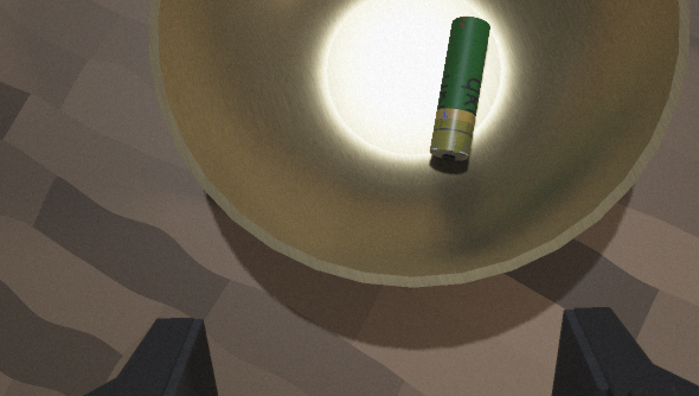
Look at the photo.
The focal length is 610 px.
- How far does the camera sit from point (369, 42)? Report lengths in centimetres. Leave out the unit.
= 23.5
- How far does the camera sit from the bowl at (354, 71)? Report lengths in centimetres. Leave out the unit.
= 23.4
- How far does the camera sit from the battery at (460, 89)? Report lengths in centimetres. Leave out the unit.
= 21.3
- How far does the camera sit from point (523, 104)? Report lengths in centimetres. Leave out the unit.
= 22.4
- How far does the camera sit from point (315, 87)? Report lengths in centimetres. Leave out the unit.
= 23.4
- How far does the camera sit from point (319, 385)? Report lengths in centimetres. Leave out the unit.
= 22.3
